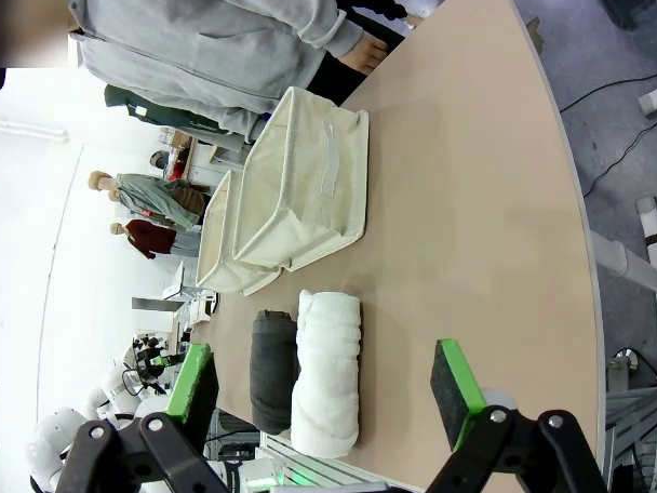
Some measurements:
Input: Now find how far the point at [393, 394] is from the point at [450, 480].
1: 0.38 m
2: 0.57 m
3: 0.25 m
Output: 1
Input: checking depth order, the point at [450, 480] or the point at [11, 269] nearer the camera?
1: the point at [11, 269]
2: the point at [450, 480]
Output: 2
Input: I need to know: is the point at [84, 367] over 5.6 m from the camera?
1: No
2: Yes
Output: 1
